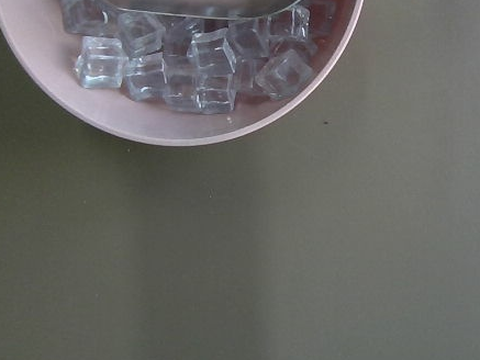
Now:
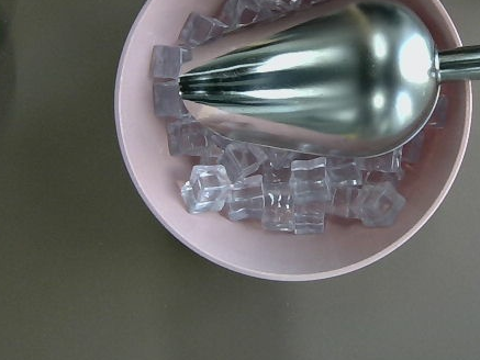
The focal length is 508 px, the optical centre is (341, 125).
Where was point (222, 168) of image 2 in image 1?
[118, 42]
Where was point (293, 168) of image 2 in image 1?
[194, 41]
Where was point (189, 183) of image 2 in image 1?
[81, 57]
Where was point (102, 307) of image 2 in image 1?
[22, 205]
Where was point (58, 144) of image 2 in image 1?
out of view
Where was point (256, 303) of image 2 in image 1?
[179, 196]
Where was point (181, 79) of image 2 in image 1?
out of view
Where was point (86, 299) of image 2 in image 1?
[5, 196]
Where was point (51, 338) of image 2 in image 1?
out of view
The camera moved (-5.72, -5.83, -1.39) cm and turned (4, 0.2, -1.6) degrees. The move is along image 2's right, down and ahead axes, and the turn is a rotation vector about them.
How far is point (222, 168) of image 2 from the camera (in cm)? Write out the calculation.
Same point in image 1: (118, 42)
Lens distortion: small
With the camera's turn undone = (118, 42) rotated by (-4, -0.2, 1.6) degrees = (120, 72)
Parallax in x = 120 - 222 = -102 px
Pixels from centre = 120 - 341 = -221 px
Depth = (focal length * move right - pixels from centre * move ahead) / parallax = (508 * (-5.72) - (-221) * (-1.39)) / (-102) = (-2905.76 - 307.19) / (-102) = -3212.95 / (-102) = 31.5 cm
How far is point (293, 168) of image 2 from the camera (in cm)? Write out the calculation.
Same point in image 1: (194, 41)
Lens distortion: small
With the camera's turn undone = (194, 41) rotated by (-4, -0.2, 1.6) degrees = (195, 73)
Parallax in x = 195 - 293 = -98 px
Pixels from centre = 195 - 341 = -146 px
Depth = (focal length * move right - pixels from centre * move ahead) / parallax = (508 * (-5.72) - (-146) * (-1.39)) / (-98) = (-2905.76 - 202.94) / (-98) = -3108.7 / (-98) = 31.7 cm
